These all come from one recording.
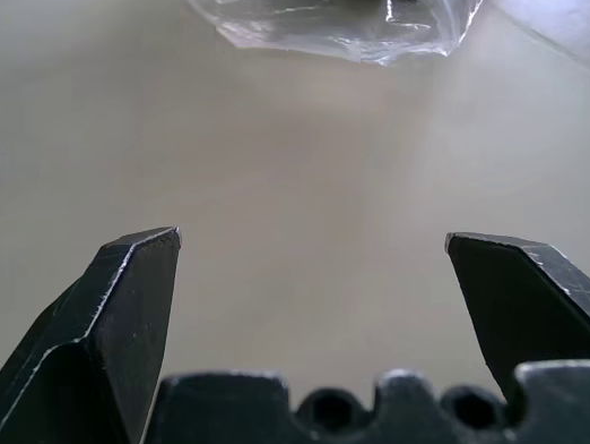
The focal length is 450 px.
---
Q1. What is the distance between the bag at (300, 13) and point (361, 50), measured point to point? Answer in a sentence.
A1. The estimated distance from point (361, 50) to the bag at (300, 13) is 5.5 cm.

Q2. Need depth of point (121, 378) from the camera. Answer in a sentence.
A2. The range from the camera to point (121, 378) is 6.4 cm.

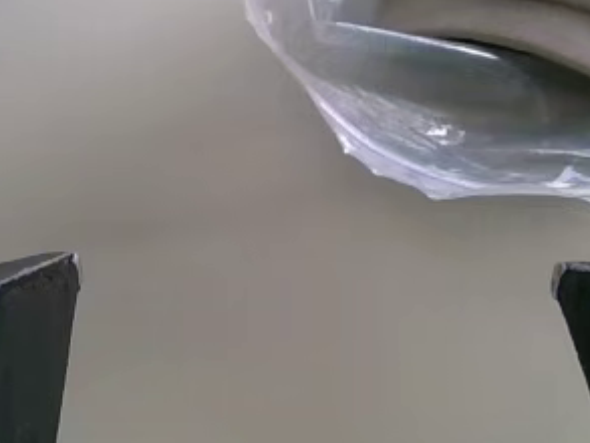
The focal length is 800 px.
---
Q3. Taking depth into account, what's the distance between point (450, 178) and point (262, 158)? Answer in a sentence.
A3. In the real scene, point (450, 178) and point (262, 158) are separated by 6.7 cm, point to point.

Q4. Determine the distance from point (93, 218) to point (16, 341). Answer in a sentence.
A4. A string stretched from point (93, 218) to point (16, 341) would measure 19.0 cm.

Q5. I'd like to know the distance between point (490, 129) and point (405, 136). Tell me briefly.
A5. Straight-line distance, point (490, 129) to point (405, 136): 3.3 cm.

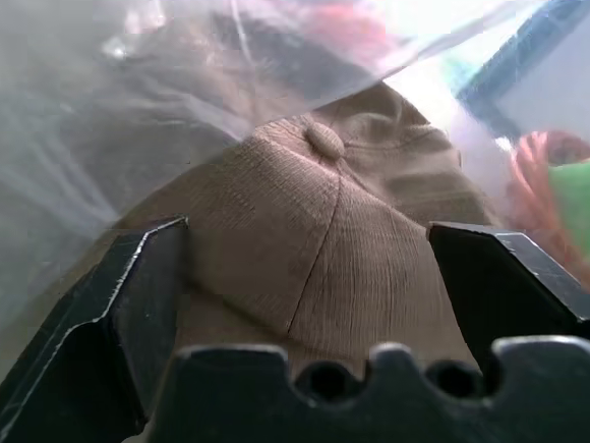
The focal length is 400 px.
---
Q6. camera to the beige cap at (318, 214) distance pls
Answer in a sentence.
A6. Along the camera's viewing axis, the beige cap at (318, 214) is 11.3 cm out.

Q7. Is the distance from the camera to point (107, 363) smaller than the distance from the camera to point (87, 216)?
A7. Yep

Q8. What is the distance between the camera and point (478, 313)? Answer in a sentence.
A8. Point (478, 313) appears at a camera distance of 8.5 cm.

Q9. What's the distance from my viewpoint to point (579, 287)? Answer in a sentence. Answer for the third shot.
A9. Point (579, 287) is at a depth of 7.1 cm.

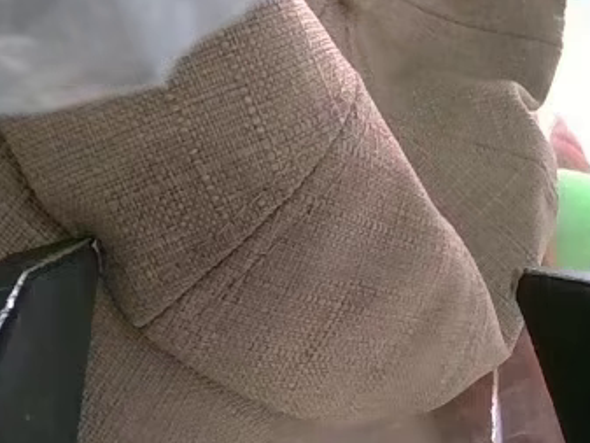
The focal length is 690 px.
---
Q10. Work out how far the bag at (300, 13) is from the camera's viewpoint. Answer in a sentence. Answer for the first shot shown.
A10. Along the camera's viewing axis, the bag at (300, 13) is 29.1 cm out.

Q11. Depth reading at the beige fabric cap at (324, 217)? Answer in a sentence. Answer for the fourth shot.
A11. By my estimate, the beige fabric cap at (324, 217) is 11.0 cm from the camera.

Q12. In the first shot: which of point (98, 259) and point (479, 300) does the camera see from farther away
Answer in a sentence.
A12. From the camera's viewpoint, the farther of point (98, 259) and point (479, 300) is point (479, 300).

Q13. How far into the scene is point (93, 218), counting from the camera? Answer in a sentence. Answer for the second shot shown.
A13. Point (93, 218) sits 26.3 cm from the camera.

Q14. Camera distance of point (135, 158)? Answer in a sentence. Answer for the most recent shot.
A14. From where the picture was taken, point (135, 158) is about 9.8 cm away.

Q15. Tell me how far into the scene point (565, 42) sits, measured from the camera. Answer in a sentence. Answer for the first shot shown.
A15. The camera sees point (565, 42) at a depth of 26.8 cm.

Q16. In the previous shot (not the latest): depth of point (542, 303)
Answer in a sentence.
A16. From the lens, point (542, 303) is about 6.6 cm away.

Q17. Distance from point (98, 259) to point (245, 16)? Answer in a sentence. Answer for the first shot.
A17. The distance from point (245, 16) to point (98, 259) is 26.3 cm.

